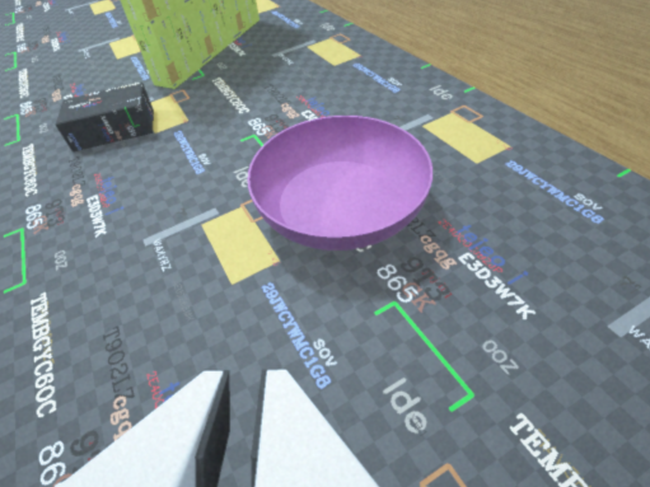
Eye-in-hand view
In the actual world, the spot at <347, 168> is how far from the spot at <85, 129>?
about 8 inches
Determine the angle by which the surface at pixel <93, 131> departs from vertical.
about 0 deg
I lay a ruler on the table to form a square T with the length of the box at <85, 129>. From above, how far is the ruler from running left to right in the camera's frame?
about 77 deg
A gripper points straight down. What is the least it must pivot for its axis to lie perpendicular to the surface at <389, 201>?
about 0 deg
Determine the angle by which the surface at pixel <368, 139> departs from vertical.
about 27 deg
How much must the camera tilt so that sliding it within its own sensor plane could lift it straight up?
about 51 deg
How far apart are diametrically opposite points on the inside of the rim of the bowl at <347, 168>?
about 4 inches
